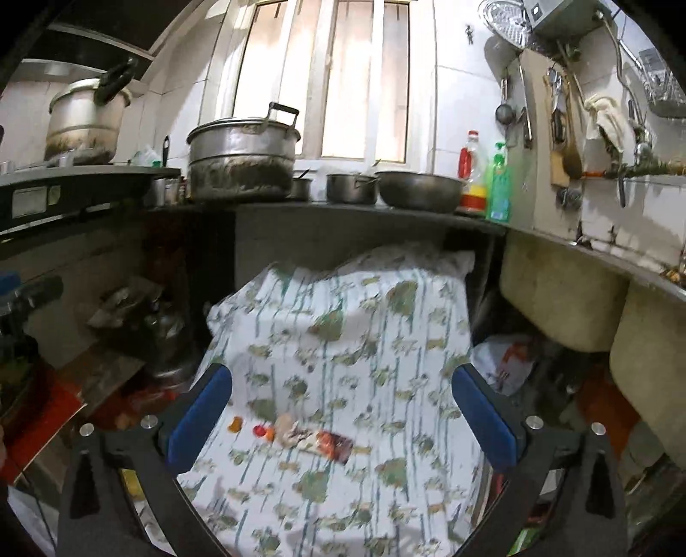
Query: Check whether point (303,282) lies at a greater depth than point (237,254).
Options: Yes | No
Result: No
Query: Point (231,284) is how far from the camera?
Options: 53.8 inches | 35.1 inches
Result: 35.1 inches
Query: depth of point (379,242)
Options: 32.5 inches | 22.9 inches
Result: 32.5 inches
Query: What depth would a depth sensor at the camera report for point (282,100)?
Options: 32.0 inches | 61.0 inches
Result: 32.0 inches
